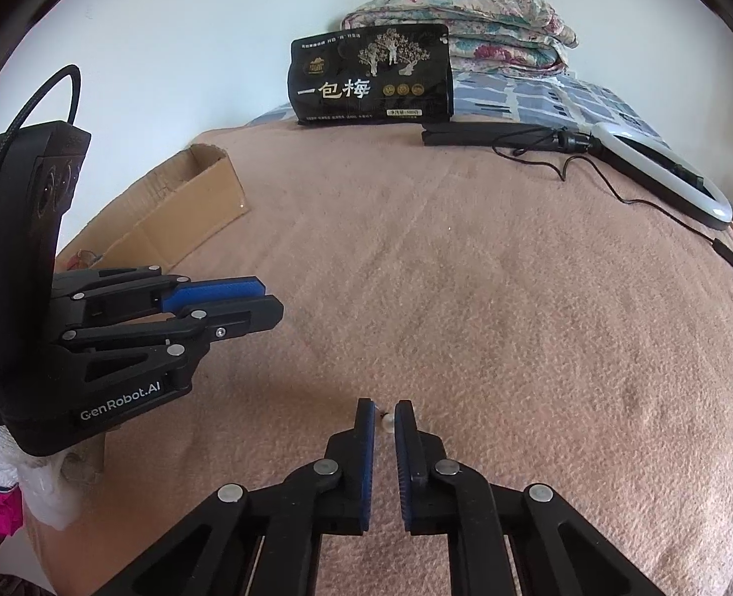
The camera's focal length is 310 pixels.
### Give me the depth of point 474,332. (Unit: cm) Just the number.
15.4

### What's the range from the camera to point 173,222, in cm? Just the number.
22.8

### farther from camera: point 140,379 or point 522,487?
point 522,487

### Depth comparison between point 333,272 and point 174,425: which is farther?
point 333,272

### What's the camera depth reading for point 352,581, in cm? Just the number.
8.6

